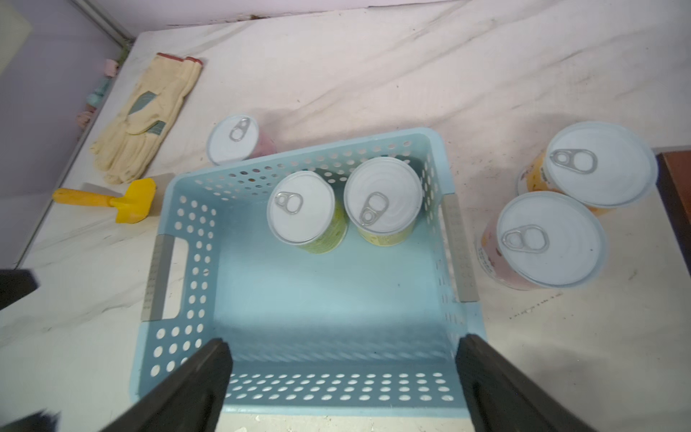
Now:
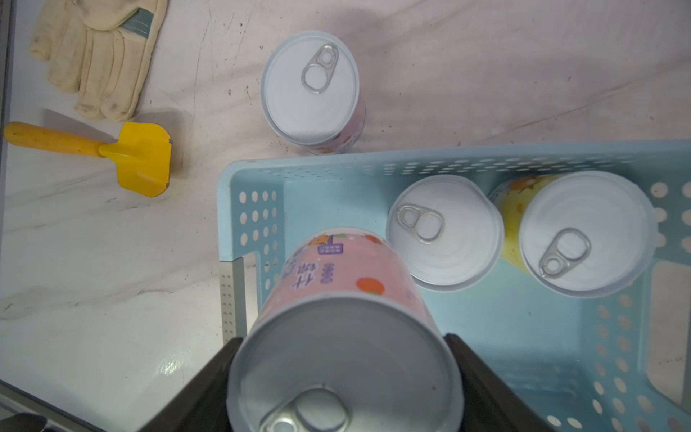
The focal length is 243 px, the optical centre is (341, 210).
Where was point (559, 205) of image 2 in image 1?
[365, 179]
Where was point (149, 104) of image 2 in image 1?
[151, 172]
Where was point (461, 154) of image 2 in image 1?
[299, 153]
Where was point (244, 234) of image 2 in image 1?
[179, 223]
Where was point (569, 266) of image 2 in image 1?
[378, 215]
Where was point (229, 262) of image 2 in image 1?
[161, 235]
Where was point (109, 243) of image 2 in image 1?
[94, 270]
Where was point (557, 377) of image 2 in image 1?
[430, 342]
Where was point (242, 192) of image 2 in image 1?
[183, 196]
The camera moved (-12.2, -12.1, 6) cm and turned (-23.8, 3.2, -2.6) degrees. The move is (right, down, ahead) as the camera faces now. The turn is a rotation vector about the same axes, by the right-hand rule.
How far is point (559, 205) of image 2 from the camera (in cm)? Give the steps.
Match in image 1: (365, 179)
Lens distortion: small
With the camera's turn undone = (365, 179) rotated by (23.8, -3.2, 2.6) degrees = (358, 65)
Parallax in x = 358 - 559 = -201 px
Pixels from centre = 358 - 341 = 17 px
Depth = (focal length × move right - pixels from centre × move ahead) / parallax = (243 × (-12.2) - 17 × 6) / (-201) = (-2964.6 - 102) / (-201) = -3066.6 / (-201) = 15.3 cm
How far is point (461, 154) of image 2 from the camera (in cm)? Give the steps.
Match in image 1: (299, 153)
Lens distortion: small
With the camera's turn undone = (299, 153) rotated by (23.8, -3.2, 2.6) degrees = (280, 22)
Parallax in x = 280 - 461 = -181 px
Pixels from centre = 280 - 341 = -61 px
Depth = (focal length × move right - pixels from centre × move ahead) / parallax = (243 × (-12.2) - (-61) × 6) / (-181) = (-2964.6 - (-366)) / (-181) = -2598.6 / (-181) = 14.4 cm
